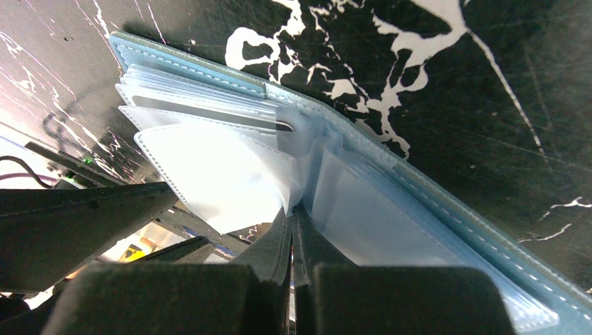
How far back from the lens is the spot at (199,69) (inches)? 3.7
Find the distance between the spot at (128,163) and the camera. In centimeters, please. 23.9
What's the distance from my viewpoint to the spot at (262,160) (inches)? 4.2
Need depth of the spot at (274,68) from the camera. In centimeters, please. 8.3
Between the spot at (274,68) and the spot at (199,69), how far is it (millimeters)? 26
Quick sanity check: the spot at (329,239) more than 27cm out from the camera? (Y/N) N.
